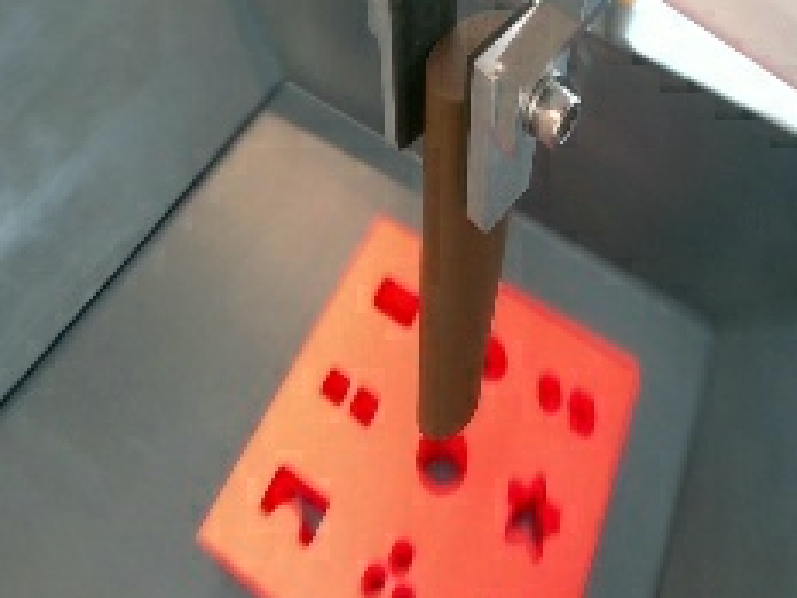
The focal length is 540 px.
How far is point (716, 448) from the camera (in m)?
0.407
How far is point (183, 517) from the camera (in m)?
0.397
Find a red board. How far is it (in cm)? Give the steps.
Pixel: (462, 565)
Edge pixels: (276, 399), (589, 571)
Span in the image = √((589 − 276)² + (571 − 399)²) = 357 px
Real span ≈ 22.9 cm
Depth = focal length × real span ÷ span in the image = 540 × 22.9 ÷ 357 = 34.6 cm
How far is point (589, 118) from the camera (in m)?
0.455
